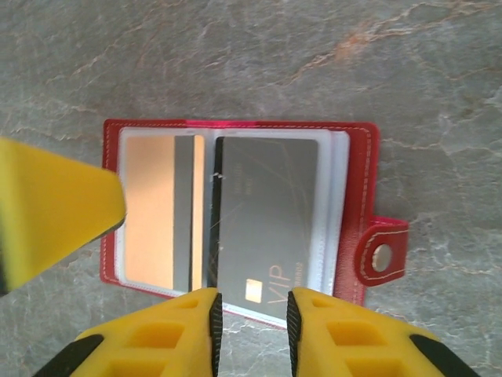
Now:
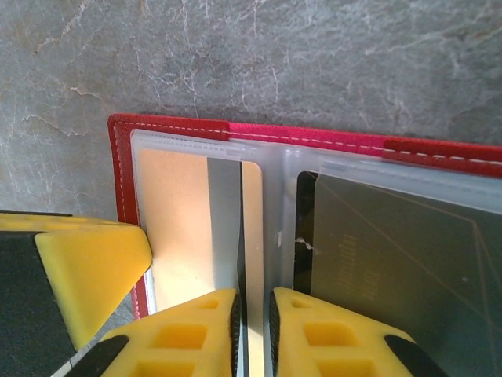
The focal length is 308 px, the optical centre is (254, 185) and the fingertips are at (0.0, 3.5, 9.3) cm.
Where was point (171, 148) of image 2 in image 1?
[149, 135]
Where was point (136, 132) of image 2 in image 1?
[124, 128]
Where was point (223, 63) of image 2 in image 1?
[183, 92]
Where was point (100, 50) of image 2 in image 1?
[103, 84]
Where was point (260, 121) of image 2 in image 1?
[202, 120]
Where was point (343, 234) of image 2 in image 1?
[236, 163]
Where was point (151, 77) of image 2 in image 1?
[139, 99]
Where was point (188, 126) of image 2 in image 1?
[161, 123]
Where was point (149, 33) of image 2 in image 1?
[141, 76]
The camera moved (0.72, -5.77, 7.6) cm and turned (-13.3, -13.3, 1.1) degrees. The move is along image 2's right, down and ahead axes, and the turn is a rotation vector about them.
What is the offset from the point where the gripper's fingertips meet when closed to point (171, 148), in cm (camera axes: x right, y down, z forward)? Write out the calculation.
Match in image 1: (149, 135)
Lens distortion: small
With the camera's turn undone = (149, 135) rotated by (13.3, 13.3, -1.1) degrees = (219, 63)
Shift in y = 63 - 148 = -85 px
Pixels from centre = 63 - 185 = -122 px
Depth = (focal length × move down - pixels from centre × move ahead) / shift = (308 × (-5.77) - (-122) × 7.6) / (-85) = (-1777.16 - (-927.2)) / (-85) = -849.96 / (-85) = 10.0 cm
Right of the camera = (x - centre x) × depth / focal length = (171 - 254) × 10.0 / 308 = -2.7 cm
Down from the camera = (y - centre y) × depth / focal length = (148 - 185) × 10.0 / 308 = -1.2 cm
Offset = (right, down, depth) - fingertips = (-2.7, -1.2, 10.0) - (0.0, 3.5, 9.3) = (-2.7, -4.7, 0.7) cm
Between the fingers? no
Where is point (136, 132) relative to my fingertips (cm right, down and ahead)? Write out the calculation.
Match in image 1: (124, 128)
Lens distortion: small
With the camera's turn undone = (124, 128) rotated by (13.3, 13.3, -1.1) degrees = (195, 58)
Shift in y = 58 - 132 = -74 px
Pixels from centre = 58 - 185 = -127 px
Depth = (focal length × move down - pixels from centre × move ahead) / shift = (308 × (-5.77) - (-127) × 7.6) / (-74) = (-1777.16 - (-965.2)) / (-74) = -811.96 / (-74) = 11.0 cm
Right of the camera = (x - centre x) × depth / focal length = (136 - 254) × 11.0 / 308 = -4.2 cm
Down from the camera = (y - centre y) × depth / focal length = (132 - 185) × 11.0 / 308 = -1.9 cm
Offset = (right, down, depth) - fingertips = (-4.2, -1.9, 11.0) - (0.0, 3.5, 9.3) = (-4.2, -5.4, 1.7) cm
Between the fingers? no
